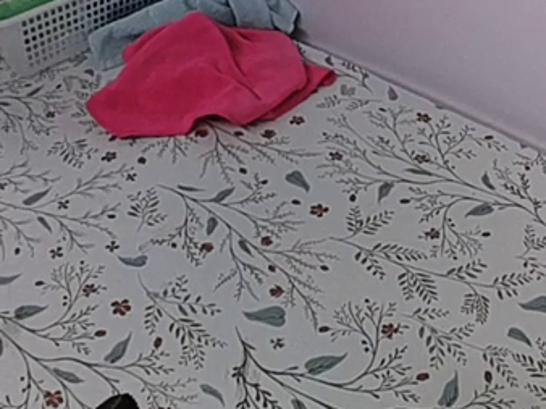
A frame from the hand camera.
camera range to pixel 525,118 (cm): 58.1
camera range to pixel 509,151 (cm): 56.6
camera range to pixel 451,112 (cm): 61.7
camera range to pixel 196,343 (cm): 41.6
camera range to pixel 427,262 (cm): 46.2
